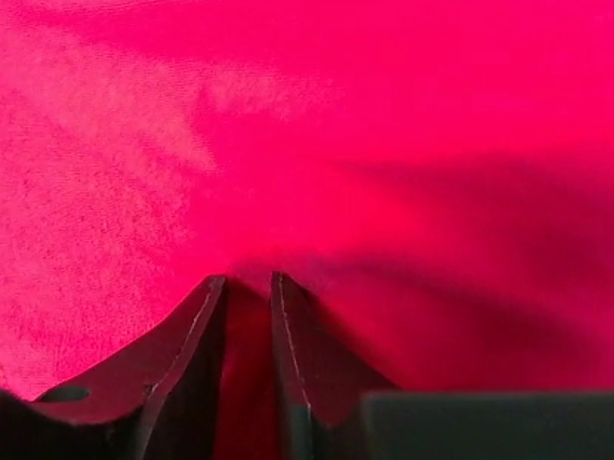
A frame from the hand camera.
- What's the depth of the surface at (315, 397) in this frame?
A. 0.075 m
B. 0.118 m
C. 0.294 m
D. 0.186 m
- A
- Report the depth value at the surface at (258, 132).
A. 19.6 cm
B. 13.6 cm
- B
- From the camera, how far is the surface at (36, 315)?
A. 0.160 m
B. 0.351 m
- A
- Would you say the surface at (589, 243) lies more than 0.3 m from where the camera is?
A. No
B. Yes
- A
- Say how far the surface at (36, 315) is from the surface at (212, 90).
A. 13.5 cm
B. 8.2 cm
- B
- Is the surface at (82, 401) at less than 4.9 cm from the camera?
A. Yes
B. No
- B
